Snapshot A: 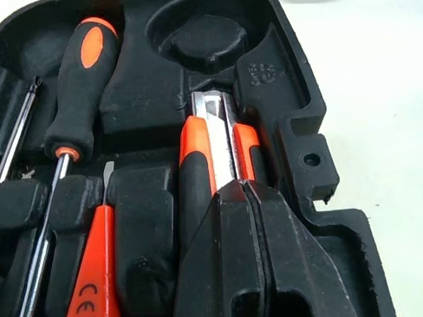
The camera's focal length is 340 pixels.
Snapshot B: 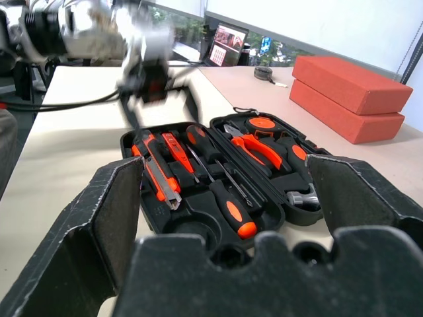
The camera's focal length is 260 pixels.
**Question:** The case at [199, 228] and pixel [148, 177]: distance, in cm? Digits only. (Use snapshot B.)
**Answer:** 9.4

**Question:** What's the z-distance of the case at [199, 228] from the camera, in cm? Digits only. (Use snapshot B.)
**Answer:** 27.8

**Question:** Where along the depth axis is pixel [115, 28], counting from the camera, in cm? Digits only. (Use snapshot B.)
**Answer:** 30.3

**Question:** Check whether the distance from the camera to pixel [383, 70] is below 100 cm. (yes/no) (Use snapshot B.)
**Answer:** Yes

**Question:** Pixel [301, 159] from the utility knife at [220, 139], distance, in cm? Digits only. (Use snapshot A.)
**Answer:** 2.9

